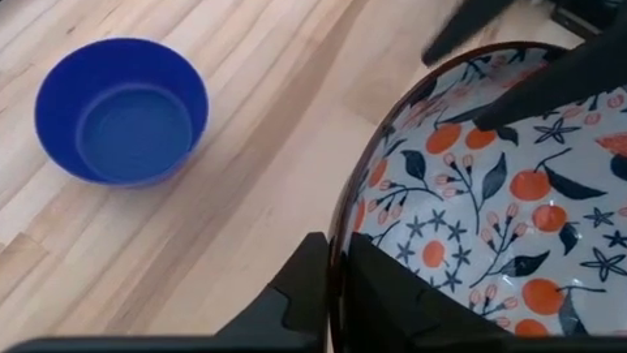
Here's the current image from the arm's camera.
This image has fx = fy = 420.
Need depth of the point at (x=258, y=223) from the camera. Report lengths in cm. A rough figure will do.

34

Need depth of the point at (x=514, y=111) from the camera. Report lengths in cm. A rough figure will do.

11

What distance is the point at (x=286, y=279) from the camera at in cm? A rough figure will do.

8

how far is it the point at (x=258, y=223) to the point at (x=279, y=211)
Report lengths in cm. A rough figure will do.

2

